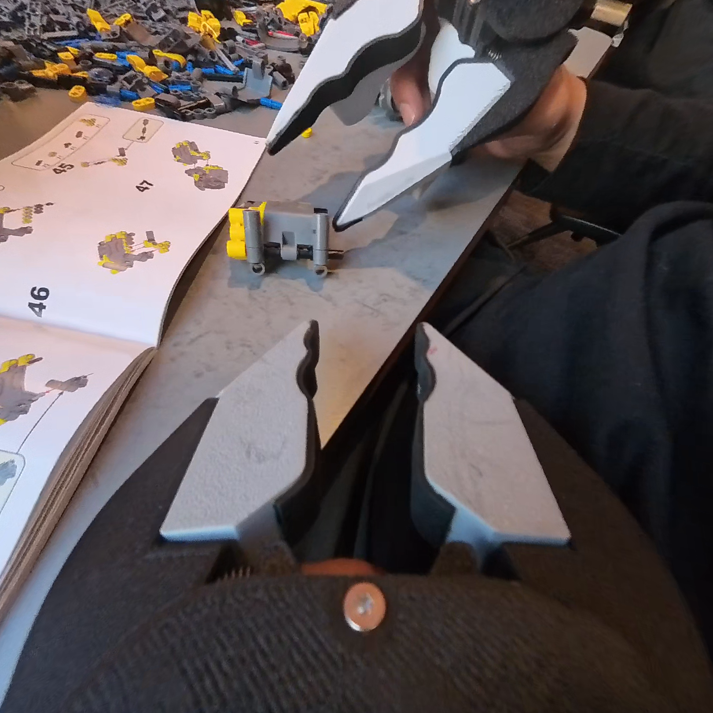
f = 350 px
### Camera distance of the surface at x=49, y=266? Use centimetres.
15.9 centimetres or so.

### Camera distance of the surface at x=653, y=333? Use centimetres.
11.8 centimetres or so.

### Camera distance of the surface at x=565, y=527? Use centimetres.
6.2 centimetres or so.

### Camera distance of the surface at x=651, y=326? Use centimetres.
11.9 centimetres or so.

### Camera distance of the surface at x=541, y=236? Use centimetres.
115.5 centimetres or so.

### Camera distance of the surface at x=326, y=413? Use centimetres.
15.2 centimetres or so.

